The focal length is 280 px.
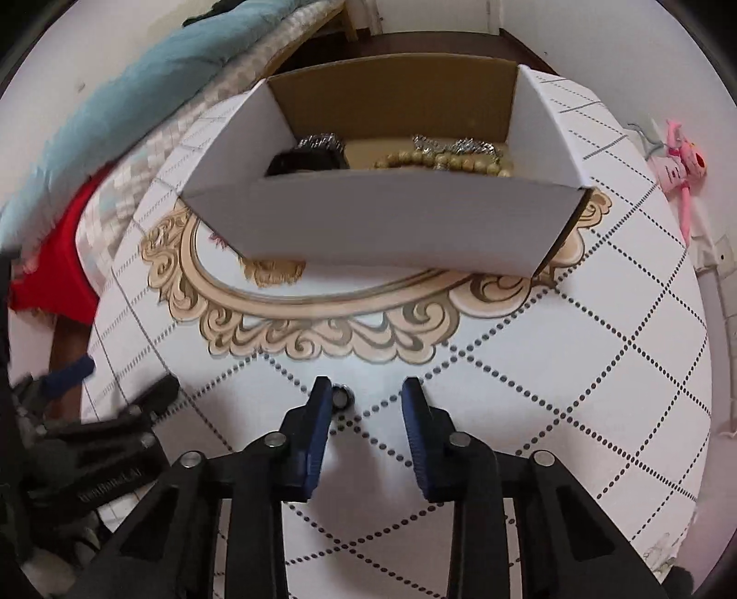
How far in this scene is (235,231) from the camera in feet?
0.446

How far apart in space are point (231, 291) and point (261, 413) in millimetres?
80

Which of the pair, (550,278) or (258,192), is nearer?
(258,192)

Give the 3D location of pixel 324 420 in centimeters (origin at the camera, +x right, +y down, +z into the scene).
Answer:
(-1.6, 4.1, 10.2)

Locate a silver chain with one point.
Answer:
(455, 145)

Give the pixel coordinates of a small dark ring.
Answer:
(342, 397)

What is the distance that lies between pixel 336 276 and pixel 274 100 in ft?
0.476

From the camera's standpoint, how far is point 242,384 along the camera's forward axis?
145 millimetres

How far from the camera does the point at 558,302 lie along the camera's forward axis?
0.413ft

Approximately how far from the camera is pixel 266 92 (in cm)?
14.7

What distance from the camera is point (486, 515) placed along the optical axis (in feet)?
0.161

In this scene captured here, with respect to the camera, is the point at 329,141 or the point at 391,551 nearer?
the point at 391,551

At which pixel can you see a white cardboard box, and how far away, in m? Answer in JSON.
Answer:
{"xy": [392, 221], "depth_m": 0.112}

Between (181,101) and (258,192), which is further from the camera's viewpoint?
(181,101)

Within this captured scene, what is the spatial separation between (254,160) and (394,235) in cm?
11.3

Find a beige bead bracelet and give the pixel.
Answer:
(441, 162)

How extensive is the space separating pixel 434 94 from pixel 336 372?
0.184m

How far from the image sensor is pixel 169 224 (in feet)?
0.697

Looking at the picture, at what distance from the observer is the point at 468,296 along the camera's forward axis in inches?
5.40

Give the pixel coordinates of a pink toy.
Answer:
[681, 170]

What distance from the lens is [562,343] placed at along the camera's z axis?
0.119 metres

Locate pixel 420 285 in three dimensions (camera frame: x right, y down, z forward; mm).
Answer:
(28, -14, 144)
